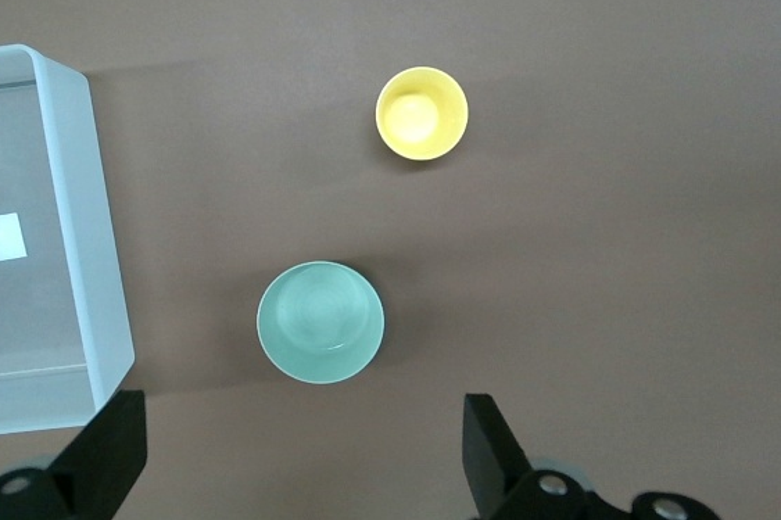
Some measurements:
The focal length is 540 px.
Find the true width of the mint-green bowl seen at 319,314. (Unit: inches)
4.8

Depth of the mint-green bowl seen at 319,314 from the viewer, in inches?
21.8

